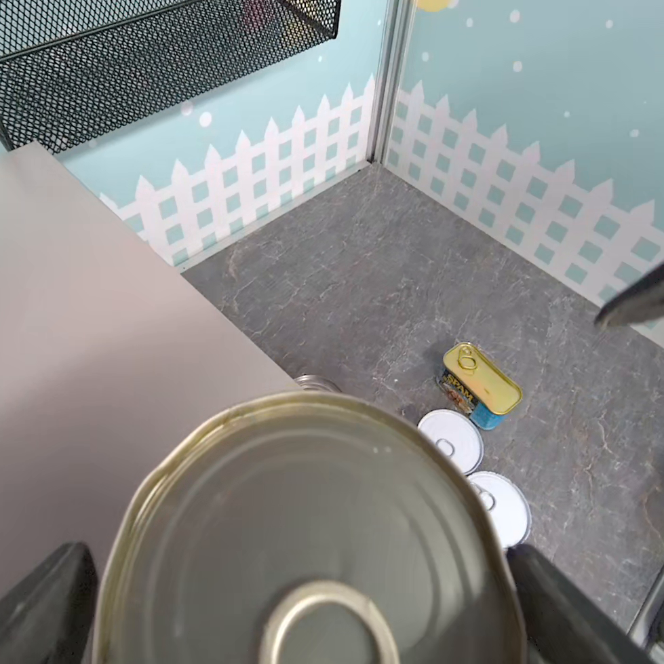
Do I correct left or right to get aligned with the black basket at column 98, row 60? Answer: Left.
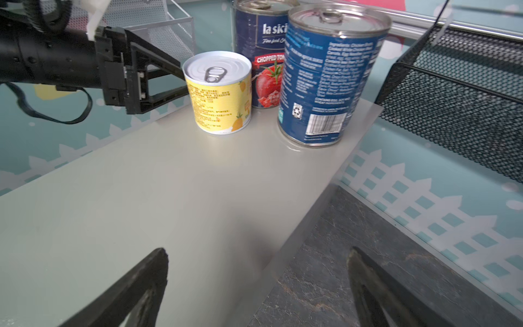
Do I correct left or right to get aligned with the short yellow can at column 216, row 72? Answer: Left.
